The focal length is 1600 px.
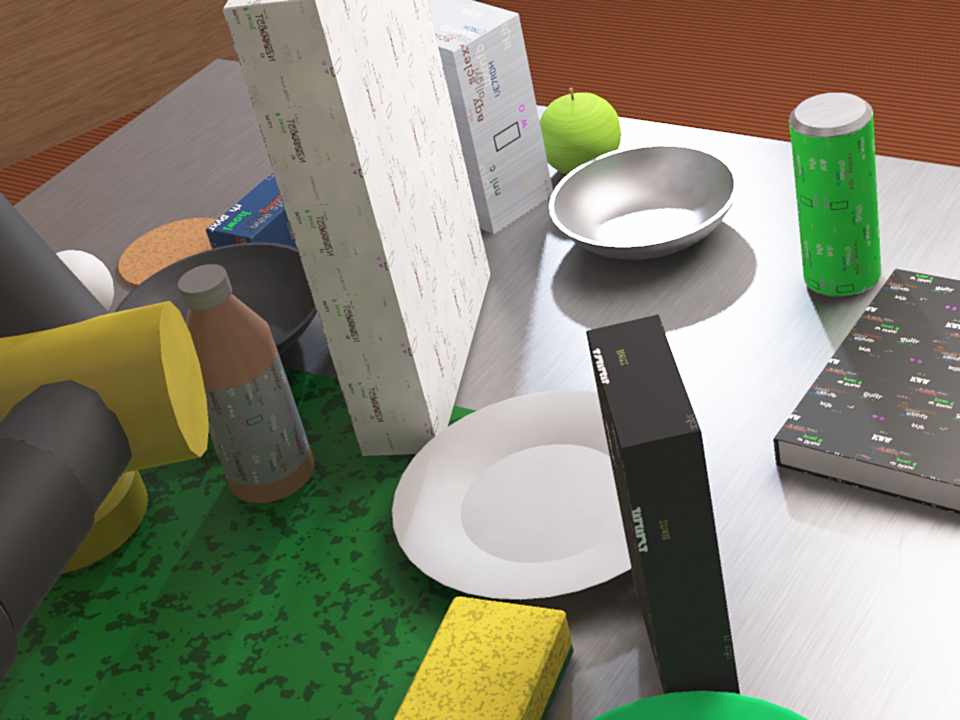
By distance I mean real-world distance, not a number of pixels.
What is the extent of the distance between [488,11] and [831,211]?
1.028 feet

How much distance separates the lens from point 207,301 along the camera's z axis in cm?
96.1

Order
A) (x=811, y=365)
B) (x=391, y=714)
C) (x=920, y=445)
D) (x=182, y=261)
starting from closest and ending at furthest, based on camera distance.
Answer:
(x=391, y=714) < (x=920, y=445) < (x=811, y=365) < (x=182, y=261)

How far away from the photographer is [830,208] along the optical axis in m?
1.05

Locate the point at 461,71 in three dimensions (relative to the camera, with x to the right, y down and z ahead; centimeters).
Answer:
(-1.3, -21.0, 116.6)

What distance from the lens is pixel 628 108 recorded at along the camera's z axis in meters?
3.20

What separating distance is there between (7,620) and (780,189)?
2.430 feet

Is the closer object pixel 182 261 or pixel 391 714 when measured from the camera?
pixel 391 714

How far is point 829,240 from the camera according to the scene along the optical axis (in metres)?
1.07

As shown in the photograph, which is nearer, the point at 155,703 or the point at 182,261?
the point at 155,703

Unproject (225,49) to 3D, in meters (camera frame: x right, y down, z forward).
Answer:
(-0.587, -0.716, 3.691)

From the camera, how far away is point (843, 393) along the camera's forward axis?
98.3 centimetres

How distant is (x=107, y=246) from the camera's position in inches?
53.27

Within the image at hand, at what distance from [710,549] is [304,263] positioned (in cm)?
32.8

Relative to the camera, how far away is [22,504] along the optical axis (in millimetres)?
692

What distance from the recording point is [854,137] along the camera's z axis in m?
1.02

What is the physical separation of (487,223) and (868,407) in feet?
1.26

